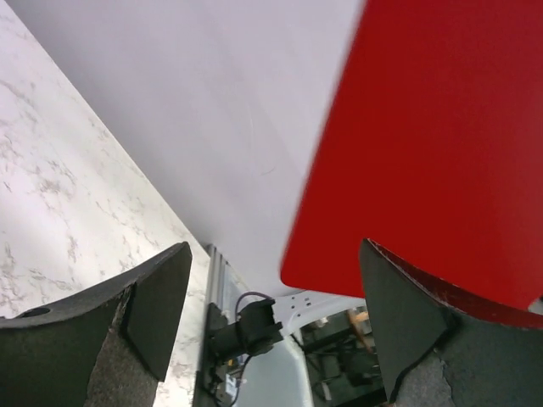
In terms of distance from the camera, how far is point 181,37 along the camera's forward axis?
64.8 cm

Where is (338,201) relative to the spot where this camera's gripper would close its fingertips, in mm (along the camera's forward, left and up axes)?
(59, -40, 21)

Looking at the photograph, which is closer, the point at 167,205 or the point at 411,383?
the point at 411,383

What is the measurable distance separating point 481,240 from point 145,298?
0.206 meters

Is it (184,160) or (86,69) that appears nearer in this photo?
(86,69)

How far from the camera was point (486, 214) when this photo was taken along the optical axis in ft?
0.673

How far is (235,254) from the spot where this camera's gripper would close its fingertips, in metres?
0.808

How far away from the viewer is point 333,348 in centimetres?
334.4

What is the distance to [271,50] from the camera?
676 millimetres

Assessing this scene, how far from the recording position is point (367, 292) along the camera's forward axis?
5.29 inches

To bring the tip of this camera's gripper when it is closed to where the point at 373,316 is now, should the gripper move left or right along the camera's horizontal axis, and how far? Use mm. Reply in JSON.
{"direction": "right", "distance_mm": 38}

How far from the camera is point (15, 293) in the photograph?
34.8 centimetres

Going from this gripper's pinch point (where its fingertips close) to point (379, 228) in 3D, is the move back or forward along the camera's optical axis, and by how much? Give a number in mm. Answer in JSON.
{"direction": "forward", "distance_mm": 66}

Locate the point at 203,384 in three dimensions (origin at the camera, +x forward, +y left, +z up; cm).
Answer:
(56.8, 12.6, -30.9)

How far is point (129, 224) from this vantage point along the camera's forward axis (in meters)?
0.595

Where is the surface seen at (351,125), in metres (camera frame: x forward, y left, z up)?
(0.198, -0.045, 0.047)

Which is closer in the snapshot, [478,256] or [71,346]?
[71,346]

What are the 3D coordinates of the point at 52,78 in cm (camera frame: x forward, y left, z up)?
(58.3, 39.8, 22.4)

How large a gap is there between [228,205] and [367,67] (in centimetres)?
69.5

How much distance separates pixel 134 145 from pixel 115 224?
251 millimetres

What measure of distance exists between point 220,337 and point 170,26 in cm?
60.8

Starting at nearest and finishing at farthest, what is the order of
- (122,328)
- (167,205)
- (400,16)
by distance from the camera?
(122,328)
(400,16)
(167,205)

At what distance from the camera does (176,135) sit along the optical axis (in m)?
0.746

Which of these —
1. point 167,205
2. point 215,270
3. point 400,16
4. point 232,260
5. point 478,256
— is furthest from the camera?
point 232,260

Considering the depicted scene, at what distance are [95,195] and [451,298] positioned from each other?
1.893 feet

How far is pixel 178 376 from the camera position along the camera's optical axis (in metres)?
0.527

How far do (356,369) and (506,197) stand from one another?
12.299 ft
